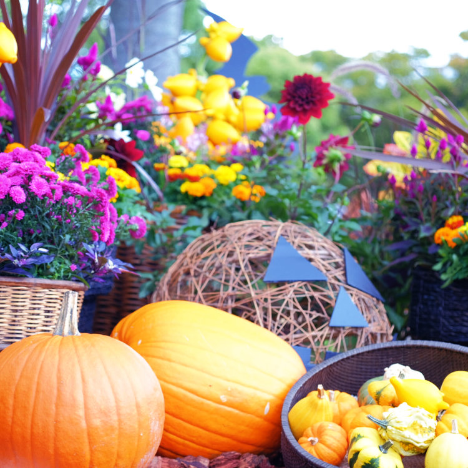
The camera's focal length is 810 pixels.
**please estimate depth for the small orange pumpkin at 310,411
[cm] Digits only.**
136.7

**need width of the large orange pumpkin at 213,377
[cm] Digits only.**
34.2

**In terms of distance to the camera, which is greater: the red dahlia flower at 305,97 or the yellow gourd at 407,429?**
red dahlia flower

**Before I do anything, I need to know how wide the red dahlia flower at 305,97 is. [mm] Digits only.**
120

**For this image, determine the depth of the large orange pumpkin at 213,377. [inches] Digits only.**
57.1

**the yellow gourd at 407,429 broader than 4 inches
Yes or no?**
No

